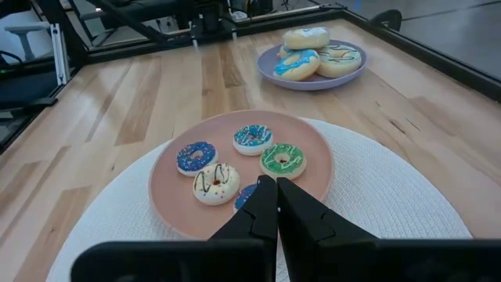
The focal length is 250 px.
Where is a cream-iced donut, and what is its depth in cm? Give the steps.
Pixel: (216, 183)
Edge pixels: (193, 184), (239, 184)
Size in pixels = 239 − 193 = 46 px
True size ≈ 4.8 cm
Depth = focal length × true size ÷ size in pixels = 250 × 4.8 ÷ 46 = 26.1 cm
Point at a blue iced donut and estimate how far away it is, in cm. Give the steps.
Pixel: (197, 156)
Edge pixels: (177, 169), (213, 146)
Size in pixels = √((213 − 177)² + (169 − 146)²) = 43 px
True size ≈ 4.9 cm
Depth = focal length × true size ÷ size in pixels = 250 × 4.9 ÷ 43 = 28.5 cm
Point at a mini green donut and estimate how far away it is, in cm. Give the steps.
Pixel: (282, 161)
Edge pixels: (261, 158), (305, 164)
Size in pixels = √((305 − 261)² + (164 − 158)²) = 44 px
True size ≈ 4.8 cm
Depth = focal length × true size ÷ size in pixels = 250 × 4.8 ÷ 44 = 27.3 cm
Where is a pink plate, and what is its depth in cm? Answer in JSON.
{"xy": [196, 218], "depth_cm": 24.4}
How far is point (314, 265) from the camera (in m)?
0.060
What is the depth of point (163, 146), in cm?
35.2
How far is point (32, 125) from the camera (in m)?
0.450
